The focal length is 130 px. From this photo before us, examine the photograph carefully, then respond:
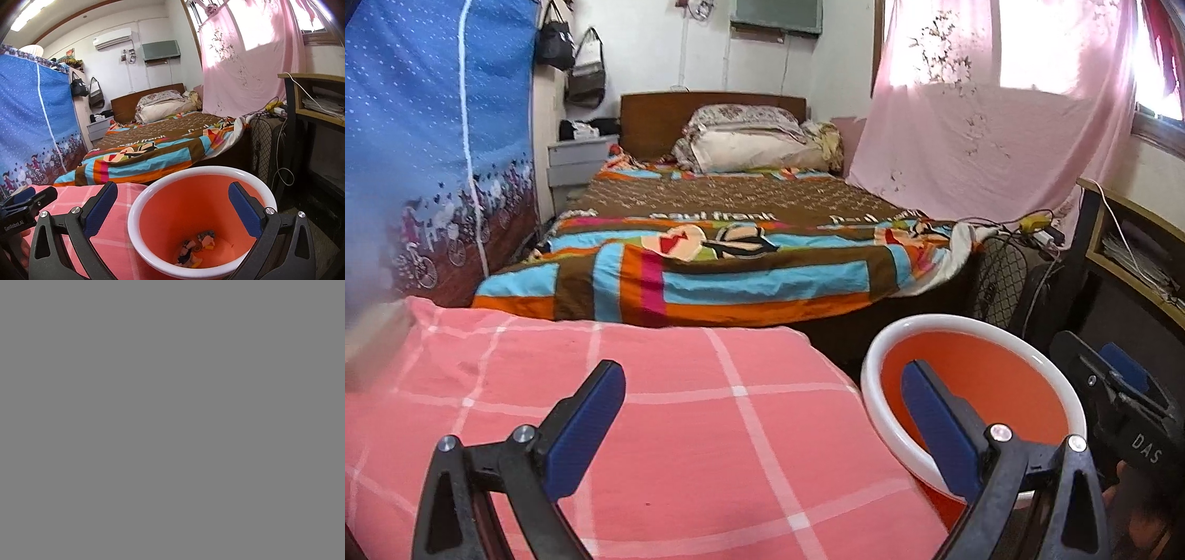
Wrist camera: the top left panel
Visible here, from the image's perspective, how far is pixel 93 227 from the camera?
6.2 cm

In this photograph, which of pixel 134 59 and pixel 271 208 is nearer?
pixel 271 208

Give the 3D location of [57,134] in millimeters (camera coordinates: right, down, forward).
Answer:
(-1169, -98, 983)

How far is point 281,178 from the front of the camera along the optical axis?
1.486 feet

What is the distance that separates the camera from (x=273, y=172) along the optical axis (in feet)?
1.60

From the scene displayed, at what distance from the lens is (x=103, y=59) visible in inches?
78.79

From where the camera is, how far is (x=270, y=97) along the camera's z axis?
0.71 metres

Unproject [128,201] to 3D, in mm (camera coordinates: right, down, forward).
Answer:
(-93, 128, 265)

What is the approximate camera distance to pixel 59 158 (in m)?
0.96

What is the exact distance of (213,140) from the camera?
2.028 ft

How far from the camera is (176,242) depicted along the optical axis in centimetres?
34.5

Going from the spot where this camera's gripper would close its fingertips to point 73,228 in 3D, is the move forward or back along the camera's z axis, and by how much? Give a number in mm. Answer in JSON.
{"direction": "back", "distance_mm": 83}

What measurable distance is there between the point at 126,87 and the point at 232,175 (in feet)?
8.27

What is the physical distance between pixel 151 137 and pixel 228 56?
1.08 meters

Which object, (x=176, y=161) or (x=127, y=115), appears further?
(x=127, y=115)

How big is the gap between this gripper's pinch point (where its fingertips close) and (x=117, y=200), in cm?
19.4

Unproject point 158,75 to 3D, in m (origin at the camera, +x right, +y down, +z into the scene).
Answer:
(-0.243, -1.336, 2.325)

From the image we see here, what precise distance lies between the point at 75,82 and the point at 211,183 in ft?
6.99

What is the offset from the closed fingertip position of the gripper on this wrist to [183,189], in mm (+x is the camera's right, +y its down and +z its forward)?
(31, 81, 200)

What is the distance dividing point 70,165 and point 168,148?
48.26 inches

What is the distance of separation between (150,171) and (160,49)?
8.066 feet

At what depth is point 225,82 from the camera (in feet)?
3.89

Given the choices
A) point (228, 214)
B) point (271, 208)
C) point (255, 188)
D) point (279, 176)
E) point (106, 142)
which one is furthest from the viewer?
point (106, 142)

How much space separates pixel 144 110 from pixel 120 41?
1.68 meters

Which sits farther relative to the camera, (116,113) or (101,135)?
(116,113)

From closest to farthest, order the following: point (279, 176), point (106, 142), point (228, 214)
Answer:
point (228, 214) → point (279, 176) → point (106, 142)

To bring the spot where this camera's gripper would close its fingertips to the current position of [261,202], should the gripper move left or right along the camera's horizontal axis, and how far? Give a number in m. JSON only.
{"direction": "right", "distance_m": 0.171}
